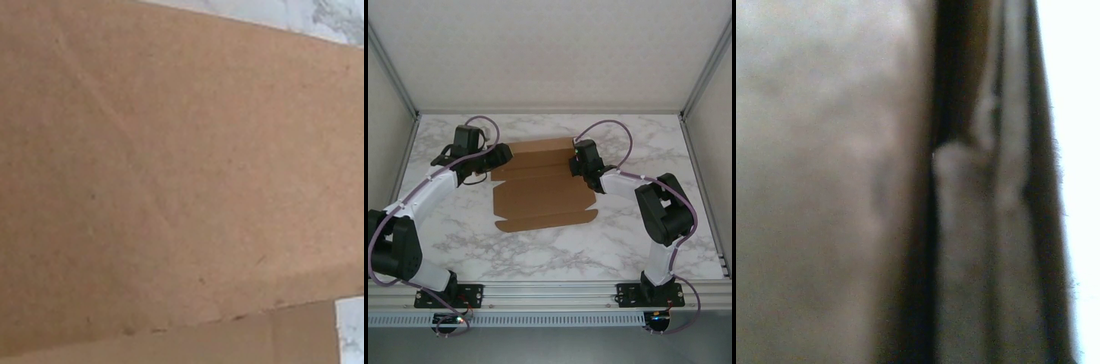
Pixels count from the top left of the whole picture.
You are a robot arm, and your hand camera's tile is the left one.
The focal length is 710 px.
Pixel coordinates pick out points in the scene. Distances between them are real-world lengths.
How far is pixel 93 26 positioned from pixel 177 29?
17 mm

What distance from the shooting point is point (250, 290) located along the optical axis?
0.12 m

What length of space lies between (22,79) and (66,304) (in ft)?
0.10

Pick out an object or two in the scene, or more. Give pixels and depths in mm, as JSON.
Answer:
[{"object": "paper box", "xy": [22, 182], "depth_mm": 90}]

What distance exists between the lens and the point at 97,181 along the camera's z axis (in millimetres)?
99

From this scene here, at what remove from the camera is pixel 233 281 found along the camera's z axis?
116 mm

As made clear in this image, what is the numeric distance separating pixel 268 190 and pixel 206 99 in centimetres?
2.0

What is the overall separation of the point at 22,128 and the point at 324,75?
0.07 metres

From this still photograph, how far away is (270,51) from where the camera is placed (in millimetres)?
130

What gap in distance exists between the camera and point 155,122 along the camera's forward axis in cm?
10.8

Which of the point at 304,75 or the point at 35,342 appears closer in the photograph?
the point at 35,342

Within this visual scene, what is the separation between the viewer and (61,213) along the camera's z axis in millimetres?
94

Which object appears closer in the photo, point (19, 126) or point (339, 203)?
point (19, 126)

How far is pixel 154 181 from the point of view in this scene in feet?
0.35

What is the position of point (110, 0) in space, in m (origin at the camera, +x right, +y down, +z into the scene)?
(-0.010, -0.026, 0.103)

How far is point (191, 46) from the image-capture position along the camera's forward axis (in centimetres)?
11.5

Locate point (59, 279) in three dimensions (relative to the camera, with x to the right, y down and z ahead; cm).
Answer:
(-1.6, 1.3, 9.3)
